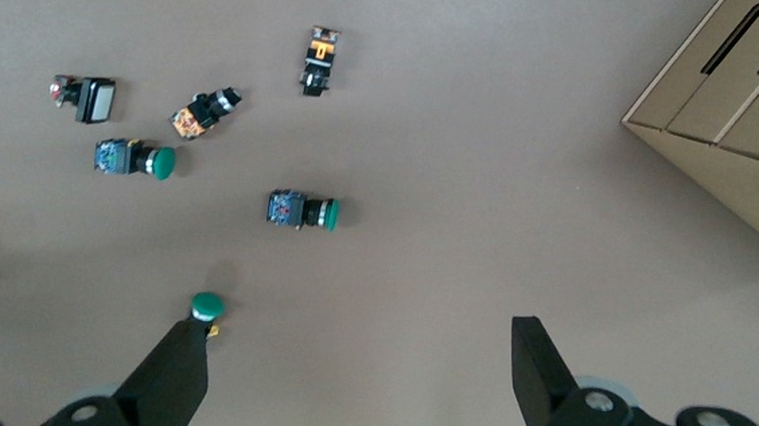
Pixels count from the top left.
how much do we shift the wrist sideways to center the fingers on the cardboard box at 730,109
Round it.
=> Roughly 31 centimetres right.
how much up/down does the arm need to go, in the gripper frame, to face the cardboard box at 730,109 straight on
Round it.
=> Move 5 centimetres up.
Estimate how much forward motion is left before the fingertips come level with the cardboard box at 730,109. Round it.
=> Still 29 centimetres.
